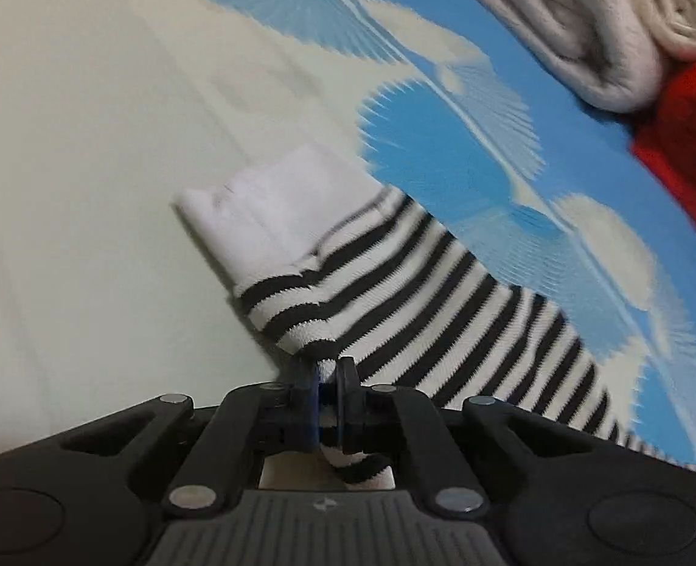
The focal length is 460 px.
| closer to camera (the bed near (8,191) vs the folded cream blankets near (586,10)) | The bed. |
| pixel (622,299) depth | 340 millimetres. |
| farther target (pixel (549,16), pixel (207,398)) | Pixel (549,16). |
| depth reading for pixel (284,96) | 282 millimetres. |
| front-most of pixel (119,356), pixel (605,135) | Pixel (119,356). |
